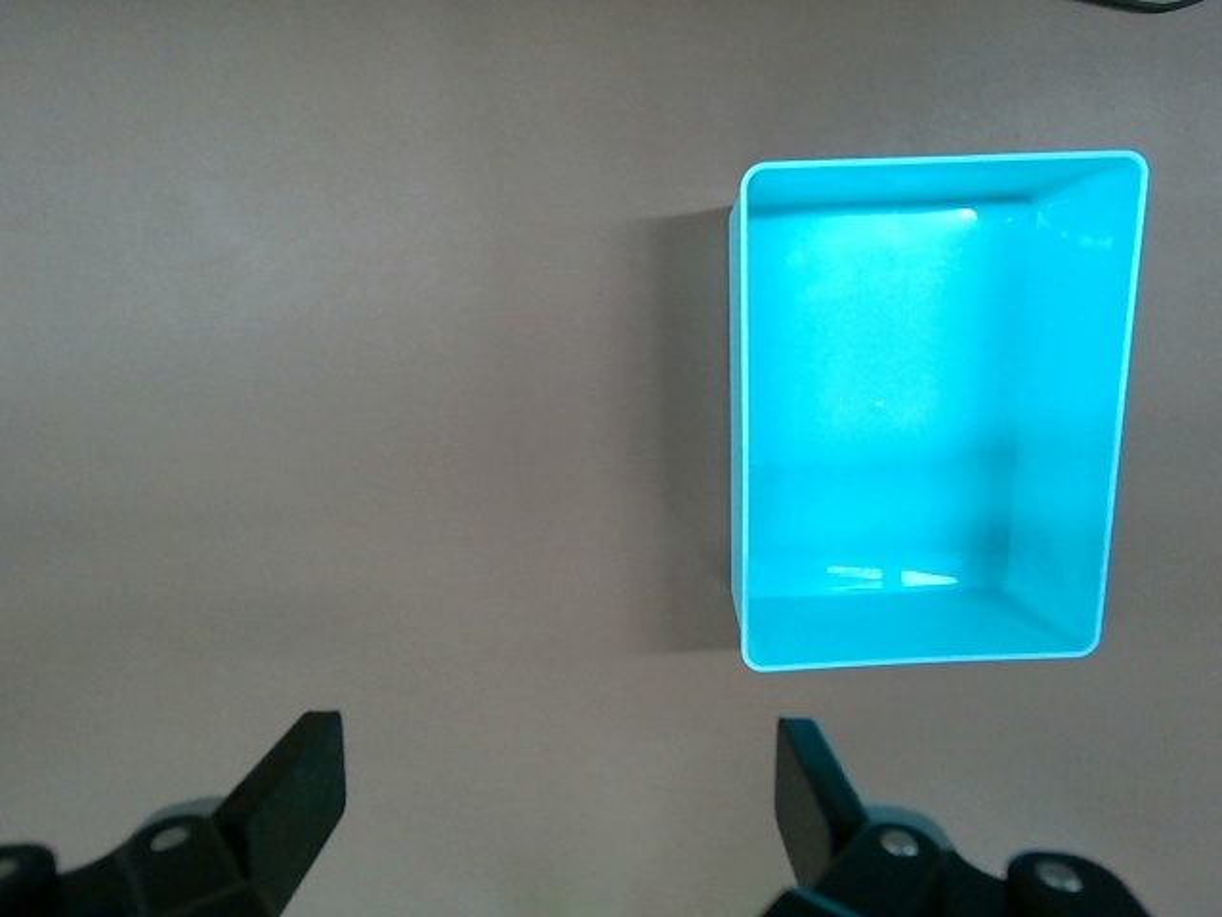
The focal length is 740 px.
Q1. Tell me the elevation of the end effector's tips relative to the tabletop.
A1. 40.0 centimetres

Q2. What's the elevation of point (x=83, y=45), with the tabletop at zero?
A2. 0.0 centimetres

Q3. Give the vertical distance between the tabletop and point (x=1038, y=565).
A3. 3.3 centimetres

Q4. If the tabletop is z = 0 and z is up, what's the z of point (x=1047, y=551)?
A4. 4.2 centimetres

